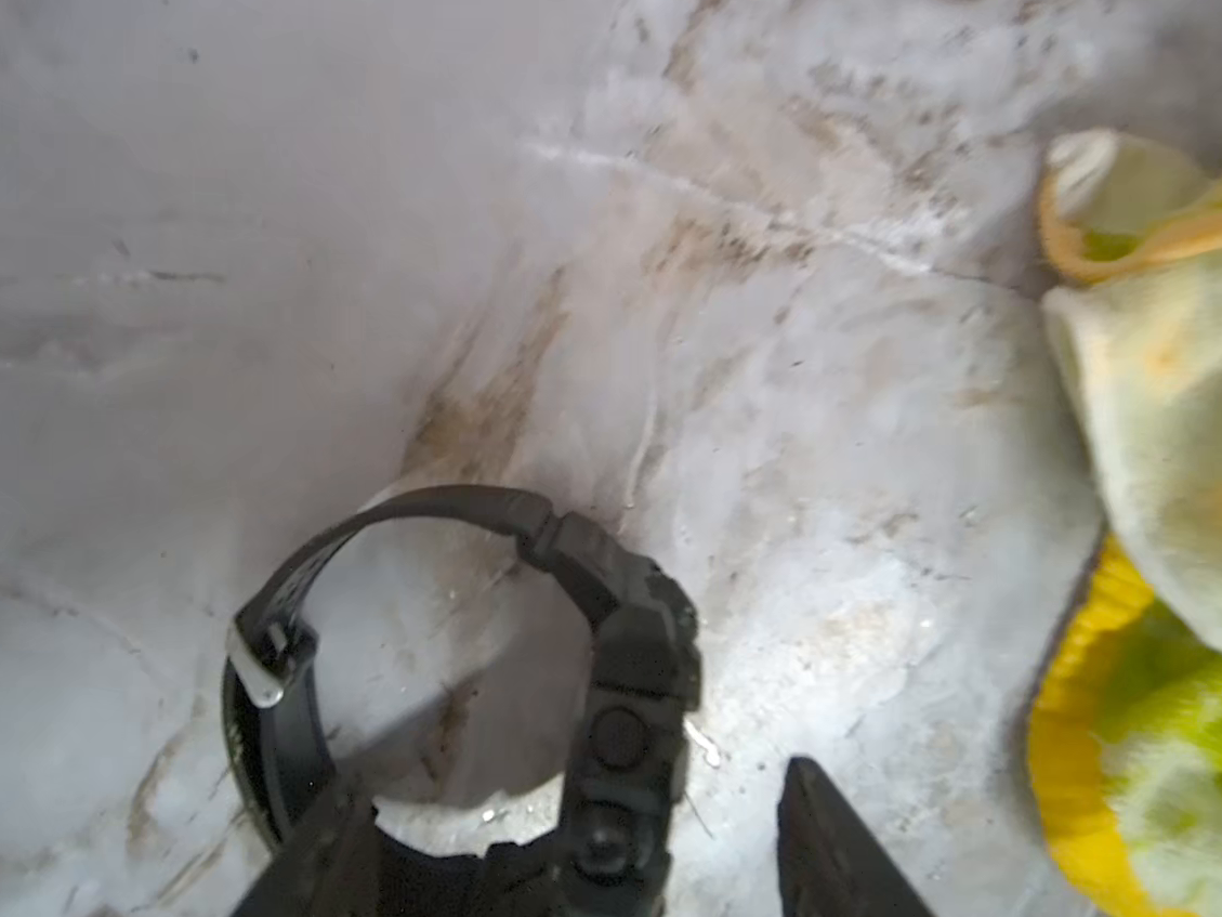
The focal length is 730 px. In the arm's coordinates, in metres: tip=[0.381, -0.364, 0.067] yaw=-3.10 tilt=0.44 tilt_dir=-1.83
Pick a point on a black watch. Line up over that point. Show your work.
Black watch: pixel (619, 730)
Going straight down, the gripper lands at: (558, 789)
Error right in the picture ≈ 0.008 m
Error up in the picture ≈ 0.007 m
Picture right, in the arm's axes = (cos(yaw), sin(yaw)) = (cos(-3.10), sin(-3.10)) = (-0.999, -0.042)
Picture up, in the arm's axes = (-sin(yaw), cos(yaw)) = (0.042, -0.999)
Move = error right × picture right + error up × picture up = 0.008 × (-0.999, -0.042) + 0.007 × (0.042, -0.999) = (-0.008, -0.007) m
New position = tip + move = (0.381, -0.364) + (-0.008, -0.007) = (0.373, -0.371) m
Distance to move = √((-0.008)² + (-0.007)²) = 0.011 m
Already lined up (within 0.02 m)? 0.011 < 0.02, so yes
